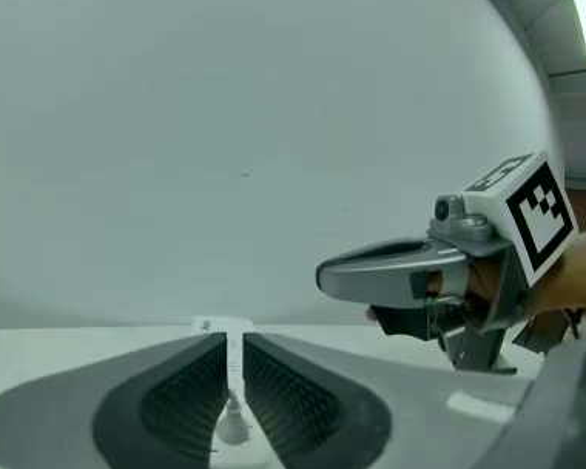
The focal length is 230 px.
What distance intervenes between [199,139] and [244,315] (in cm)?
29.1

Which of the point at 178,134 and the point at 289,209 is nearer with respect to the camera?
the point at 178,134

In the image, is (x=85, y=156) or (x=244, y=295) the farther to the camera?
(x=244, y=295)

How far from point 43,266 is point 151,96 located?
30.2cm

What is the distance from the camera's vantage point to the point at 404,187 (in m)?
0.499

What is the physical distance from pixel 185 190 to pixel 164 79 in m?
0.168

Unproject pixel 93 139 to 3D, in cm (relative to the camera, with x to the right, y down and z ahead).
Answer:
(-26.4, -12.9, 22.3)

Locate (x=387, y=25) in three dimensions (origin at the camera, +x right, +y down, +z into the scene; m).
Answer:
(0.246, -0.461, 0.420)

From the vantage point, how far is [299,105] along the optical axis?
1.166 feet

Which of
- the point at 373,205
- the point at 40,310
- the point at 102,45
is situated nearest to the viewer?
the point at 102,45

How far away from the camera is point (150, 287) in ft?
0.982

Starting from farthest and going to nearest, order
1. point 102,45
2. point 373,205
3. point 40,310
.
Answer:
point 373,205
point 40,310
point 102,45

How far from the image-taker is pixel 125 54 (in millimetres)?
216

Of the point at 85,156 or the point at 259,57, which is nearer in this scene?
the point at 85,156

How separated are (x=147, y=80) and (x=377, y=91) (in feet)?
1.382

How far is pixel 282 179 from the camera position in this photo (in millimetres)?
365

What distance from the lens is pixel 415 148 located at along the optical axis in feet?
1.641

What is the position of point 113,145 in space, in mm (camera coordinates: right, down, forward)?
(-238, -121, 239)

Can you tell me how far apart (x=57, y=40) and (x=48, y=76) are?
6.1 cm

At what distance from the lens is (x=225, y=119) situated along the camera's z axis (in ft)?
1.002

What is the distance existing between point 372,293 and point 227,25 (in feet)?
1.344

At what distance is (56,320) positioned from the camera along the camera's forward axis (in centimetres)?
23.4

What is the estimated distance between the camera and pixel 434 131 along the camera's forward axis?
1.729ft
